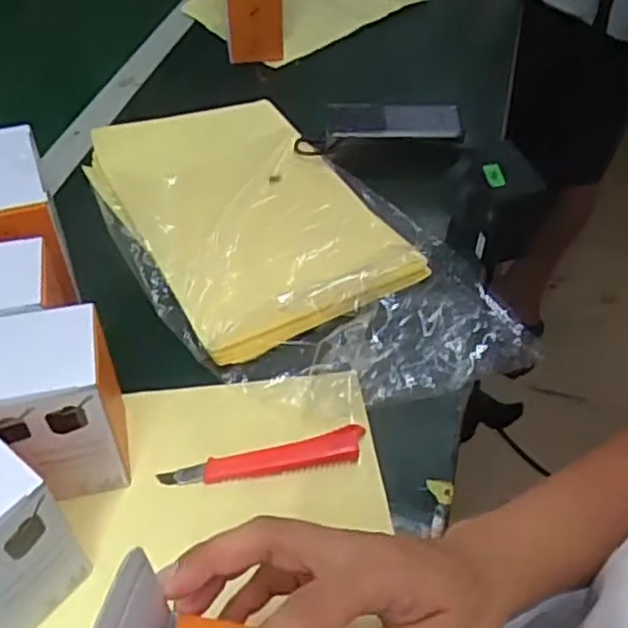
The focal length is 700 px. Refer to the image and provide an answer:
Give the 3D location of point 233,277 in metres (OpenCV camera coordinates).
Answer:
(-0.066, -0.030, 0.567)

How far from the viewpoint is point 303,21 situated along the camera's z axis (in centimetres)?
85.3

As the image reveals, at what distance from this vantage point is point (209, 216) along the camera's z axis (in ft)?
2.010

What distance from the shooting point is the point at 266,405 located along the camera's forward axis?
502 millimetres

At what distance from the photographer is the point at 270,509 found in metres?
0.461

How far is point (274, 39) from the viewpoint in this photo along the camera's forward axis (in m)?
0.850

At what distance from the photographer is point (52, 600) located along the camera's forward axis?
396 mm

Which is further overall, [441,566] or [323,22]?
[323,22]

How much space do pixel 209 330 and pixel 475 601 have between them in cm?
28.0

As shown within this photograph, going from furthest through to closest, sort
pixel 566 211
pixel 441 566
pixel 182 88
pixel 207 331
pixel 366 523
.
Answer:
1. pixel 566 211
2. pixel 182 88
3. pixel 207 331
4. pixel 366 523
5. pixel 441 566

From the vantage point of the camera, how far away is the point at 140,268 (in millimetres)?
554

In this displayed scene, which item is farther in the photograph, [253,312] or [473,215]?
[473,215]

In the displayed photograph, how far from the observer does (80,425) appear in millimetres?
393

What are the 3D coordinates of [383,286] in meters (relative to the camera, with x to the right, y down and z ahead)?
(0.056, -0.022, 0.560)

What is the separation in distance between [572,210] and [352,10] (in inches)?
25.86

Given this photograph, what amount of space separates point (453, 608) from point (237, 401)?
0.242 meters

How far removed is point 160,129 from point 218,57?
20.7 centimetres

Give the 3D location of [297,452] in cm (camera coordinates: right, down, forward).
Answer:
(-1.1, 9.3, 46.7)

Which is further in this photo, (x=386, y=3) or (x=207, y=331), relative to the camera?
(x=386, y=3)

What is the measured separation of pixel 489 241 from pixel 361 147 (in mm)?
151

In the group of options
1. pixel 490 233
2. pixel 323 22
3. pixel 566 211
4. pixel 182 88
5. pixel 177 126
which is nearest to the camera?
pixel 490 233

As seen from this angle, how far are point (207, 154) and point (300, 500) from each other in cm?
36.5

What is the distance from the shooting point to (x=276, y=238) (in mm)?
611
